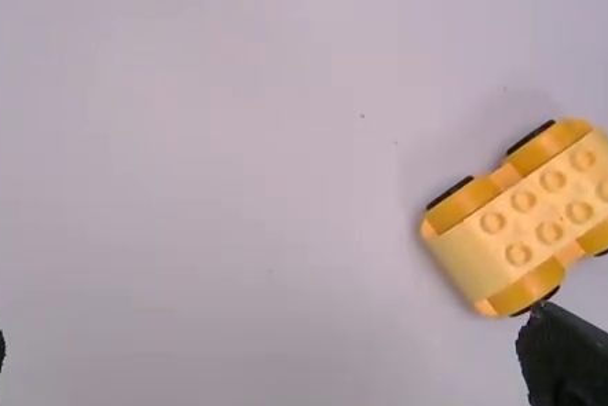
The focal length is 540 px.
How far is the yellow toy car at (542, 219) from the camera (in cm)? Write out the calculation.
Real span ~ 5.1 cm
Edges: (503, 163), (572, 262)
Span in pixels = sqrt((572 - 503)**2 + (262 - 163)**2) = 121 px
Depth = focal length * real span / span in pixels = 540 * 5.1 / 121 = 22.8 cm
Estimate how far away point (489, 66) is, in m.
0.282
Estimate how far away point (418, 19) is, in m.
0.295
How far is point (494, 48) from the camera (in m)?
0.285
